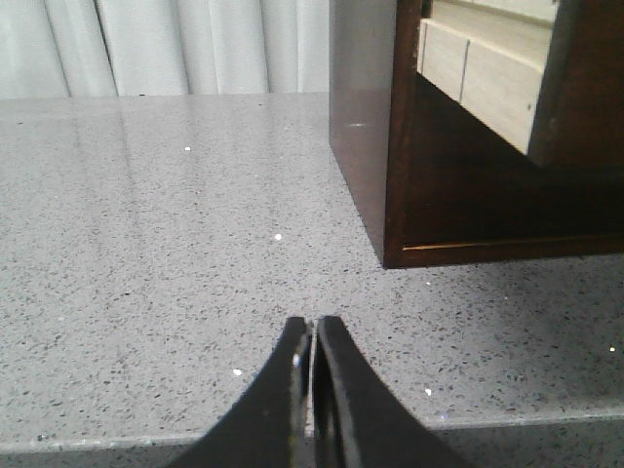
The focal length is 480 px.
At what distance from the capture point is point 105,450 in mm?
185

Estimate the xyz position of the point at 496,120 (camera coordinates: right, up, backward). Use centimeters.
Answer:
(5.9, 3.0, -15.5)

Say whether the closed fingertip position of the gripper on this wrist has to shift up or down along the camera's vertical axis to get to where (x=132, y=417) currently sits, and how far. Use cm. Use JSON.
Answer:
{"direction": "down", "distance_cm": 4.9}

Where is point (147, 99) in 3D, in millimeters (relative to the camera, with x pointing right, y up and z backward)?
(-241, 168, -708)

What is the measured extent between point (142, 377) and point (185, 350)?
23 mm

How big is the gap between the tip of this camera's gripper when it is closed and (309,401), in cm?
3.9

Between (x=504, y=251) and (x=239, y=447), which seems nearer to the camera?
(x=239, y=447)

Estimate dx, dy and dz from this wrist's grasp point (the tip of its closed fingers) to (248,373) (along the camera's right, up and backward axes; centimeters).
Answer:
(-2.8, -3.8, -10.0)

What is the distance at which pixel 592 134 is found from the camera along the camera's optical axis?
0.13 meters

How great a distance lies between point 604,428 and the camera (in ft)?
0.63

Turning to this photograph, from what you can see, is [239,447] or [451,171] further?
[451,171]

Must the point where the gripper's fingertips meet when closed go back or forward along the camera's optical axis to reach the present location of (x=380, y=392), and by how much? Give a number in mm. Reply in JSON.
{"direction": "back", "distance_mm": 36}

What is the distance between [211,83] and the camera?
737 millimetres

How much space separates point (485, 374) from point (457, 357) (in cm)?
1.4

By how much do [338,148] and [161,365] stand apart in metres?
0.27

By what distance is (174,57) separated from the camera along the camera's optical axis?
71.1 cm

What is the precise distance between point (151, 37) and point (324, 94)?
0.855 ft

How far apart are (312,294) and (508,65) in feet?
0.54

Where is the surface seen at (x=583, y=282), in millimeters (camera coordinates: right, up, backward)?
(153, -38, -274)

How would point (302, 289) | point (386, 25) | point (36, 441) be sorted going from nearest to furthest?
1. point (36, 441)
2. point (386, 25)
3. point (302, 289)

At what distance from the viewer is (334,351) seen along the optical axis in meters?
0.09

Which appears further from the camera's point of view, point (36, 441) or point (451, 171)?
point (451, 171)

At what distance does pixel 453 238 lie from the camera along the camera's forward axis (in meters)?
0.28

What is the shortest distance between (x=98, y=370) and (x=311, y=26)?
607 millimetres

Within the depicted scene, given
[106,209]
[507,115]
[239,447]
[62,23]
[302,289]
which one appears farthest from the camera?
[62,23]

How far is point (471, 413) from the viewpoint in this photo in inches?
7.66

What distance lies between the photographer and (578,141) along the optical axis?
0.416 ft
